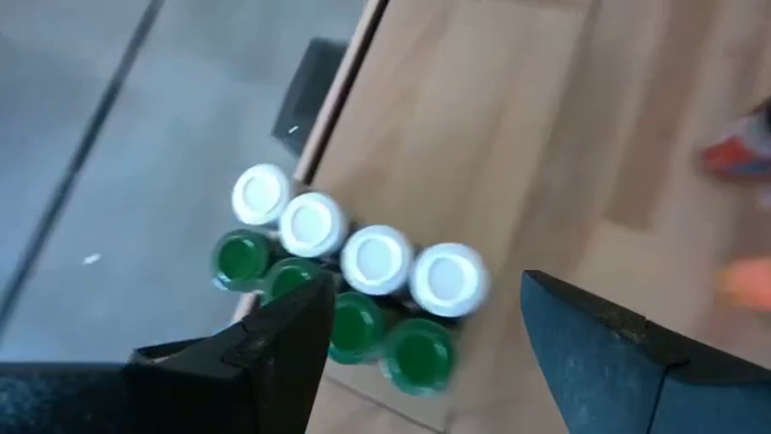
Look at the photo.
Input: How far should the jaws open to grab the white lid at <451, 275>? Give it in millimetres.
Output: 47 mm or so.
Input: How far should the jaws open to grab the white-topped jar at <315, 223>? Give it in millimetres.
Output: 47 mm or so.
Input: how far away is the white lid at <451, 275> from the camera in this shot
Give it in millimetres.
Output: That's 234 mm.
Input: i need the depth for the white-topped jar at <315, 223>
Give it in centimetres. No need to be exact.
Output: About 26 cm.
